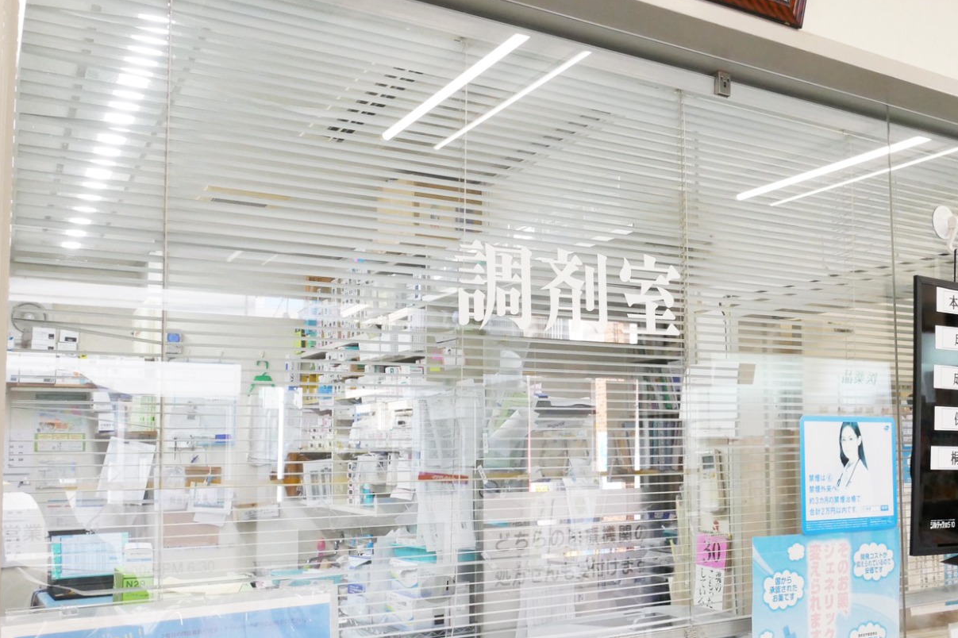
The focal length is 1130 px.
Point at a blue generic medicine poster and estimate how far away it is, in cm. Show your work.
Location: (848, 474)
Opposite edges: (844, 418), (852, 530)
Size in the image = sqrt((852 - 844)**2 + (530 - 418)**2) = 112 px
Actual size ~ 18.3 cm
Distance from the camera = focal length * actual size / size in the image = 1130 * 18.3 / 112 = 184.6 cm
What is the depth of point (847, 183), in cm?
191.8
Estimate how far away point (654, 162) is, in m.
1.717
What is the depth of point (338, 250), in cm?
147.1
